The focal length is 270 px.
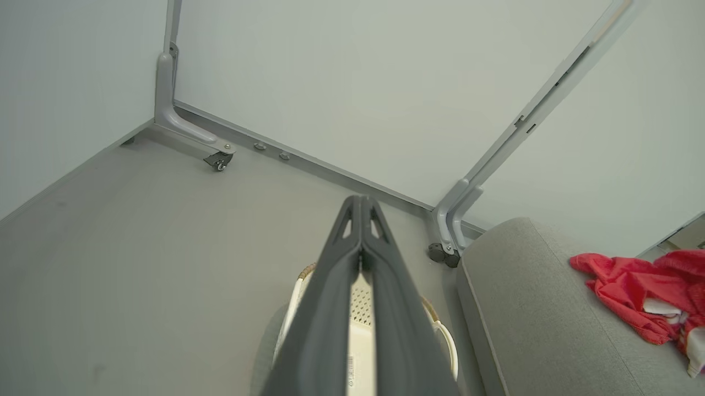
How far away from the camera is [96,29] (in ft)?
1.293

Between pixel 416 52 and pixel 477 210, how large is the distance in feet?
2.024

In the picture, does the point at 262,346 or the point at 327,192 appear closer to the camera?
the point at 262,346

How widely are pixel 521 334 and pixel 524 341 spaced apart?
0.013m

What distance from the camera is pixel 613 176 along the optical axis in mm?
909

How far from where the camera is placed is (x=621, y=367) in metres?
0.387

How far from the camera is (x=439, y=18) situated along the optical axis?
25.54 inches

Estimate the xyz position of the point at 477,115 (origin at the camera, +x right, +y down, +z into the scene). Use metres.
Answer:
(0.369, -0.219, 0.795)

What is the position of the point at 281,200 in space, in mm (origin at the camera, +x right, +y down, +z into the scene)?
(-205, 31, 783)

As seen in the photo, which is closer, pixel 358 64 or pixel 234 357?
pixel 234 357

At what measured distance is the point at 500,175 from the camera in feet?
2.998

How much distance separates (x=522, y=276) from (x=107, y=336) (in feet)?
2.542

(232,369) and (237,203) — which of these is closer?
(232,369)

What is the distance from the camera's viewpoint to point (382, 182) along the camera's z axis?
938 millimetres

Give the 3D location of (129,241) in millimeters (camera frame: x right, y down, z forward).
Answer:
(-439, 102, 515)

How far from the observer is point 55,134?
1.306 ft

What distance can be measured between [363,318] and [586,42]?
890 millimetres

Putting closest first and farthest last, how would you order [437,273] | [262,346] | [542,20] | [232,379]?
1. [232,379]
2. [262,346]
3. [542,20]
4. [437,273]

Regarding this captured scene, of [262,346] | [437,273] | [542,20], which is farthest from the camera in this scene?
[437,273]

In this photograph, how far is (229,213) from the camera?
67.0 cm

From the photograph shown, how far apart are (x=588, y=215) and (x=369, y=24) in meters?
1.072

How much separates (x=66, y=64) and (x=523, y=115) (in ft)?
3.359

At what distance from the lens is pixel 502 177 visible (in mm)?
919
